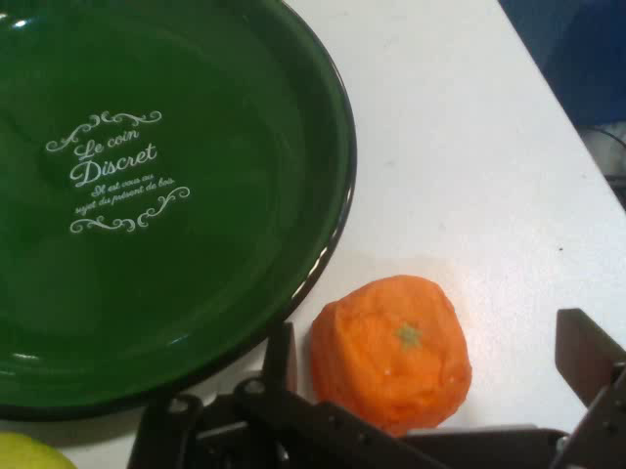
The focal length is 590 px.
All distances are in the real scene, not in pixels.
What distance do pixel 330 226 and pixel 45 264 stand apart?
0.400 feet

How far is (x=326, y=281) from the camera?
0.262 m

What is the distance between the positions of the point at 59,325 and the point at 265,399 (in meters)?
0.151

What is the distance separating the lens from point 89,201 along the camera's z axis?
26.5 cm

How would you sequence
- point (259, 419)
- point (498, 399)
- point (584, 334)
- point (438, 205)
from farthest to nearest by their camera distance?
point (438, 205) → point (498, 399) → point (584, 334) → point (259, 419)

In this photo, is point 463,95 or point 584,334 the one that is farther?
point 463,95

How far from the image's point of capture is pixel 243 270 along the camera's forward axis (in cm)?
25.3

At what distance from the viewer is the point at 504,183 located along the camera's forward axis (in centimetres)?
28.9

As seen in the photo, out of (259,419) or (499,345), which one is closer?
(259,419)

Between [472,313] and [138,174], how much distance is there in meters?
0.163

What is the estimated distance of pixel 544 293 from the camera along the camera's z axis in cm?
26.7

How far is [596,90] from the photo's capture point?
0.866 m

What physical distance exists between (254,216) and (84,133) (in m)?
0.092

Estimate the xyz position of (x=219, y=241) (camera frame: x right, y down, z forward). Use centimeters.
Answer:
(-4.1, 0.4, 25.9)

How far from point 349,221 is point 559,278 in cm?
9.9

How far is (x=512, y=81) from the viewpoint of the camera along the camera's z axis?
0.315 meters

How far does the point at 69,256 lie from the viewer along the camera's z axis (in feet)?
0.834

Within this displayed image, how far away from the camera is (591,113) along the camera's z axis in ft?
3.023

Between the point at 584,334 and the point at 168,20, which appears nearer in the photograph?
the point at 584,334

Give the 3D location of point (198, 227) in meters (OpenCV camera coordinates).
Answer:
(-0.051, -0.003, 0.262)

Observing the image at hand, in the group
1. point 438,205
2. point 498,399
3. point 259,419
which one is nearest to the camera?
point 259,419

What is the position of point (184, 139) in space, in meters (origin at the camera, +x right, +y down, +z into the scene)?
(-0.061, -0.045, 0.280)

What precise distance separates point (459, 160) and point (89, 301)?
18.3 cm
